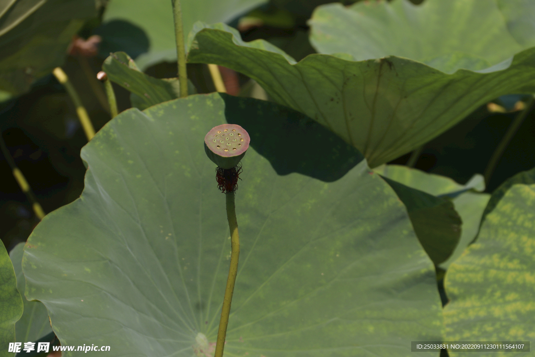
the pink seed pod at (227, 145) to point (272, 304) straight line (inches) = 14.7
point (143, 140) to point (167, 275) straight line (inches) = 9.7
depth reading for the pink seed pod at (227, 145) (inches) = 29.1
point (167, 275) distance to camera (inches) = 38.6
point (143, 140) observed depth (inches) = 39.9
sensor-to-point (272, 304) distance (inches) = 39.1
